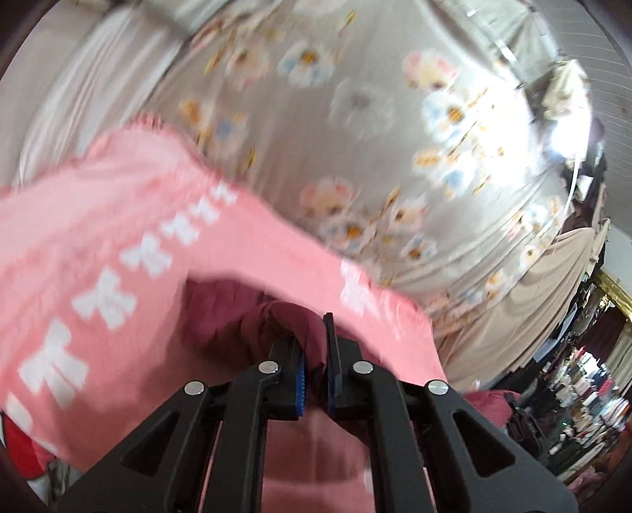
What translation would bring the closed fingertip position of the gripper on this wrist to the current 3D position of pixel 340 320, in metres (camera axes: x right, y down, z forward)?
(0.073, 0.158, 0.578)

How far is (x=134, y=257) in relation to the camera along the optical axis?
37.4 cm

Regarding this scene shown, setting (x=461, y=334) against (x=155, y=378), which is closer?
(x=155, y=378)

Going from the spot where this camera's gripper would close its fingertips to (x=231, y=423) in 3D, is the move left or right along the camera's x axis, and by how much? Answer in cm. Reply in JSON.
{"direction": "left", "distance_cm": 2.2}

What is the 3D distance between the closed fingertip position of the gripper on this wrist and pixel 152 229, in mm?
500

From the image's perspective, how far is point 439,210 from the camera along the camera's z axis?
87.4 cm

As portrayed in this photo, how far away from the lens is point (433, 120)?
656 mm

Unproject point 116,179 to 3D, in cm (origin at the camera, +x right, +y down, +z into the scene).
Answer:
(-50.7, -19.4, 43.8)

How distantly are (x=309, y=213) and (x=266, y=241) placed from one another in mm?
206

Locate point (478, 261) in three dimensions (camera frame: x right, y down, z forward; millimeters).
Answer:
(781, 29, 978)

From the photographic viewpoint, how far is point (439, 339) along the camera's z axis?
112.6 cm

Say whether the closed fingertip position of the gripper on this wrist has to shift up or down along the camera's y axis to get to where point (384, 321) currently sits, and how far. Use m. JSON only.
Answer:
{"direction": "down", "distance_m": 0.224}

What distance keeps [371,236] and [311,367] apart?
90.5 centimetres

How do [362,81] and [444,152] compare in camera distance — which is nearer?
[362,81]

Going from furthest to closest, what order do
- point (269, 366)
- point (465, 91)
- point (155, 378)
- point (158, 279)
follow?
point (465, 91) → point (158, 279) → point (155, 378) → point (269, 366)

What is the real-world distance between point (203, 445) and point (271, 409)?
25mm

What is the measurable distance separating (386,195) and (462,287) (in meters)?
0.63

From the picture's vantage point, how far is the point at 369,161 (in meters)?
0.76

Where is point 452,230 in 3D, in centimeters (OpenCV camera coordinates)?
(58.5, -10.9, 92.4)

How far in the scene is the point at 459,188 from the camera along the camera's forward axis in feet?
2.67

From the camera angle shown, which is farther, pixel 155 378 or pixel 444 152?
pixel 444 152

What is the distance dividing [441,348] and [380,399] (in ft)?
4.41

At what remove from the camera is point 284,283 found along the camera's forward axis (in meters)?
0.68

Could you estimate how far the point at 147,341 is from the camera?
0.968ft

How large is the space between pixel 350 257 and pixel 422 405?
3.227ft

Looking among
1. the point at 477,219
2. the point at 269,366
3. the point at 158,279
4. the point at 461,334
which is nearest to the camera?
the point at 269,366

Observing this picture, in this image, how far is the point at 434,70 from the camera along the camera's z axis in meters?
0.54
